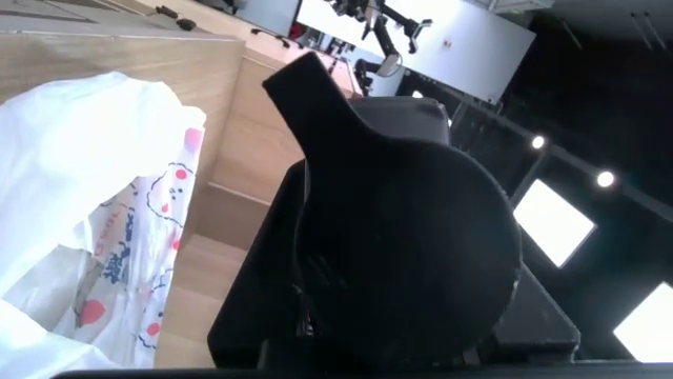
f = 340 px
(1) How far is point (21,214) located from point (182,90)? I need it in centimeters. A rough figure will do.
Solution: around 29 centimeters
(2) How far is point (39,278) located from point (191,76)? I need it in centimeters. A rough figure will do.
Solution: around 29 centimeters
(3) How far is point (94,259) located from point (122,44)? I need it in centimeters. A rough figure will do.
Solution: around 24 centimeters
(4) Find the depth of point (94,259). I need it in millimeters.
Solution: around 379 millimeters
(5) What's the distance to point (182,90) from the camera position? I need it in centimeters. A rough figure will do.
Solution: around 45 centimeters
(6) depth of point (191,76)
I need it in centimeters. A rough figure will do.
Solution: around 46 centimeters
